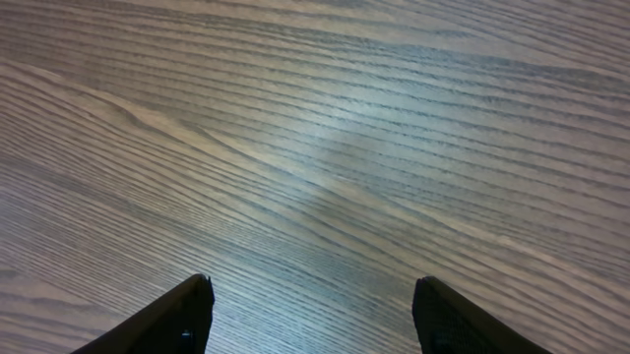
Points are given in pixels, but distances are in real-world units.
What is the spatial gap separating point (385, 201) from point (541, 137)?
11.0 centimetres

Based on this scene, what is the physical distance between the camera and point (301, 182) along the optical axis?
0.229 metres

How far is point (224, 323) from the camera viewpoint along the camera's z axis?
0.798 ft

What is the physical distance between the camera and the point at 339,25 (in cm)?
22.0

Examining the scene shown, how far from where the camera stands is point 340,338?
23.4 cm

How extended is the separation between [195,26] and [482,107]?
210 millimetres

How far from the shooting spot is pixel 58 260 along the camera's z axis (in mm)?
256

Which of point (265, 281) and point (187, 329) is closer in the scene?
point (187, 329)

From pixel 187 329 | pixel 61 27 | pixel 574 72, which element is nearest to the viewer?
pixel 187 329

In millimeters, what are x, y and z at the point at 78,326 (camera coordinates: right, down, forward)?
(-191, 124, 259)

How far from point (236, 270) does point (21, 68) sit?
9.18 inches

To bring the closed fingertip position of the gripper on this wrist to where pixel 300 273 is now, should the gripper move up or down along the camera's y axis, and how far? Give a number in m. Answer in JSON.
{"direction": "down", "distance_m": 0.037}

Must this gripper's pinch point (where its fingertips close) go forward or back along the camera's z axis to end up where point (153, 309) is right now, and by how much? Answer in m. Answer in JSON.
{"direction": "back", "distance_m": 0.026}

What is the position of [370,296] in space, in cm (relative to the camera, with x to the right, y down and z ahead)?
(4.2, 8.7, 22.9)

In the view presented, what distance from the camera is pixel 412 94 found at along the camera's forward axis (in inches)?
8.54

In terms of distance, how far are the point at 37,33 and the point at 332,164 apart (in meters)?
0.250

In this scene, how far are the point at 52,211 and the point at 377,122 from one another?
10.41 inches

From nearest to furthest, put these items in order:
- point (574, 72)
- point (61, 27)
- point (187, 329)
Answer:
point (187, 329) < point (574, 72) < point (61, 27)

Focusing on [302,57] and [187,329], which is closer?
[187,329]

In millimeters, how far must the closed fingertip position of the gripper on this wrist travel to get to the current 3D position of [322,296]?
149

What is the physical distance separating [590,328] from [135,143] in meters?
0.348

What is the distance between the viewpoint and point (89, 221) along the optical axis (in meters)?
0.251

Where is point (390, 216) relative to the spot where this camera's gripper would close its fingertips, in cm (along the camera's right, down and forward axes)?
(5.5, -0.6, 12.9)

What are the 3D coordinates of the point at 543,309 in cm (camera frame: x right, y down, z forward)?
(15.8, 9.1, 21.6)

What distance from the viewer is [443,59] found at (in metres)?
0.213

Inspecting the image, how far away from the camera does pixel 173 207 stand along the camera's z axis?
0.794 ft

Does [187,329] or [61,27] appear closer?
[187,329]
